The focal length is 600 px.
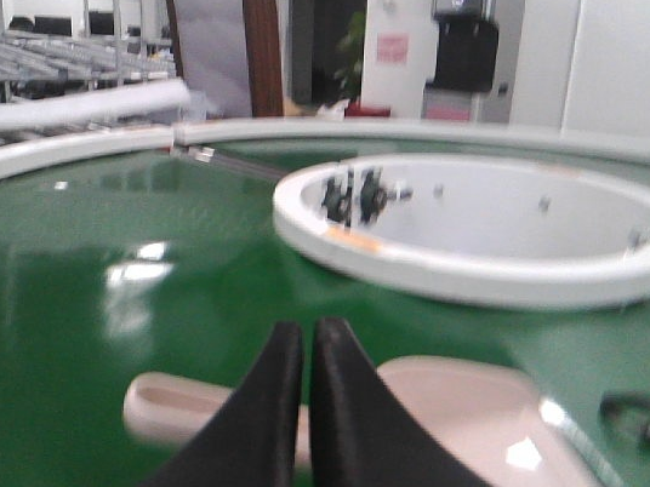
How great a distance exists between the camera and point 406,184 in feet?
3.78

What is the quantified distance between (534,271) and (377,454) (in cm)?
59.5

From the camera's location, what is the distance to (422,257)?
654 mm

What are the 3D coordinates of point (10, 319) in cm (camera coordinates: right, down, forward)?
(-29.1, 7.0, 55.6)

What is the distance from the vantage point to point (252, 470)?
7.2cm

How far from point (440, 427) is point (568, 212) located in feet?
2.52

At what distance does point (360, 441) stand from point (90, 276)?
633mm

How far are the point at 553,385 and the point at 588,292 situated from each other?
173 millimetres

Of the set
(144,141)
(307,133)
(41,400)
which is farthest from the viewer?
(307,133)

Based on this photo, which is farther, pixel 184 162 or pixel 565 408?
pixel 184 162

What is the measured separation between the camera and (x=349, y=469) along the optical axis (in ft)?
0.24

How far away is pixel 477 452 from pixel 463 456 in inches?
0.44

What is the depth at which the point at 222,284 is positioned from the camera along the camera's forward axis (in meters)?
0.65

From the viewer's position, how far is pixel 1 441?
15.81 inches

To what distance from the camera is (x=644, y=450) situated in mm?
432

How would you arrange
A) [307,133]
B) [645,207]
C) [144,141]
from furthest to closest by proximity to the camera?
1. [307,133]
2. [144,141]
3. [645,207]

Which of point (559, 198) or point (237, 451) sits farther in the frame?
point (559, 198)

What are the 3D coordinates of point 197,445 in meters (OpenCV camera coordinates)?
(-0.016, 0.025, 0.077)

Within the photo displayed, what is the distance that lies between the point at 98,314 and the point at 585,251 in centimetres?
81.7

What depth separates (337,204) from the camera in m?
1.00

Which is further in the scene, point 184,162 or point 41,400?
point 184,162

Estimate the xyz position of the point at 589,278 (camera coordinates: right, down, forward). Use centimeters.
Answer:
(27.2, 3.5, 63.0)

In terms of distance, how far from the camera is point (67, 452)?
395 mm
